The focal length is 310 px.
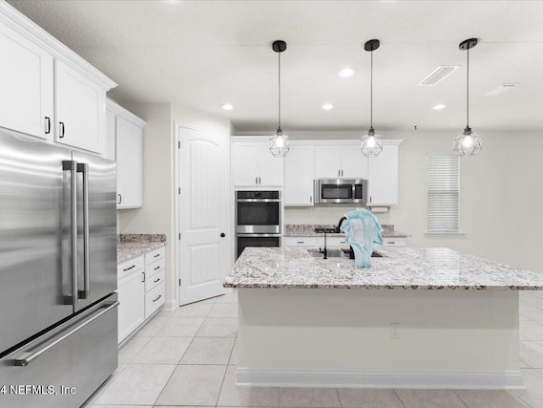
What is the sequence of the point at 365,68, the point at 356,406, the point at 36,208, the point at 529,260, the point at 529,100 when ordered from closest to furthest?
1. the point at 36,208
2. the point at 356,406
3. the point at 365,68
4. the point at 529,100
5. the point at 529,260

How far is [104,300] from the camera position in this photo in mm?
2258

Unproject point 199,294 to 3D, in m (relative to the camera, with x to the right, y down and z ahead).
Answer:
(-0.97, 1.23, 4.21)

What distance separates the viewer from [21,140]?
1527 mm

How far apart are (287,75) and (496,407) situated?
311 cm

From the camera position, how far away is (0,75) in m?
1.58

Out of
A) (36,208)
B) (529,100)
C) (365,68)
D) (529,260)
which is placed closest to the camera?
(36,208)

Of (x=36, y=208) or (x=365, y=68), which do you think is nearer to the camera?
(x=36, y=208)

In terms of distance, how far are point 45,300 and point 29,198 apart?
21.7 inches

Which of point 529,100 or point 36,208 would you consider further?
point 529,100

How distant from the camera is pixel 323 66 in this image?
2.86 m

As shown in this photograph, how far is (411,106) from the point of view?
405 cm

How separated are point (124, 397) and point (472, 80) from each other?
4200 mm

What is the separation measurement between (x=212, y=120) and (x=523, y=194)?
5364mm

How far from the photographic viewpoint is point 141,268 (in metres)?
3.26

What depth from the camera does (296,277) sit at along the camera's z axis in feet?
6.67

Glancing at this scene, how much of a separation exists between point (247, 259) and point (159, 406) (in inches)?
46.1

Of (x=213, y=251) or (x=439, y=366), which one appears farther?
(x=213, y=251)

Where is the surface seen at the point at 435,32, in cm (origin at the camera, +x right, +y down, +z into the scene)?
(122, -127, 228)

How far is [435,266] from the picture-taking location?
2361 mm

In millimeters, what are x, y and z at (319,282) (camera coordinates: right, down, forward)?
(299, 490, 1927)

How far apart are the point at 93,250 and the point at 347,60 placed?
2528 mm

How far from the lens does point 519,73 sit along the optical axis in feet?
9.76
